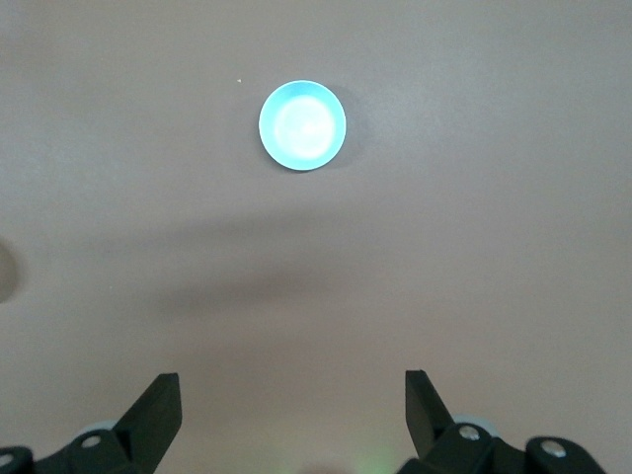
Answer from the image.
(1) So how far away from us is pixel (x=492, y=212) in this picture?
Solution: 23.1 inches
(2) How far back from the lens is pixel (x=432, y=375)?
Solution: 25.3 inches
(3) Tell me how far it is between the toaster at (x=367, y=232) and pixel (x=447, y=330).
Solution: I don't see any toaster in this image.
